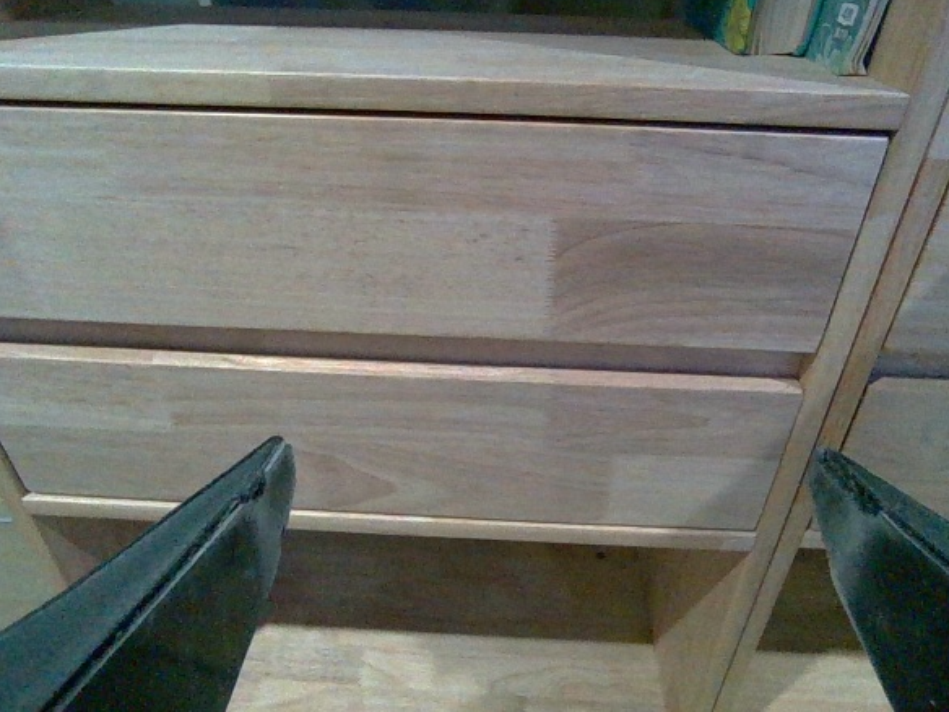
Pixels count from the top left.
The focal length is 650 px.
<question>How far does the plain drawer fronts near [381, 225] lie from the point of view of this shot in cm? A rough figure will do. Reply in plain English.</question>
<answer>36 cm from the camera.</answer>
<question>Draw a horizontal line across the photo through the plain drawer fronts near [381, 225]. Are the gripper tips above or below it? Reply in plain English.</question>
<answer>In the photo, the gripper tips are below the plain drawer fronts near [381, 225].</answer>
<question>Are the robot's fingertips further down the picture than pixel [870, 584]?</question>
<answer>No.</answer>
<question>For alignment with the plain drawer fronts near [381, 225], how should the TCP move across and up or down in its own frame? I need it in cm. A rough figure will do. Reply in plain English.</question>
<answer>The gripper should go 7 cm to the left and 6 cm down.</answer>
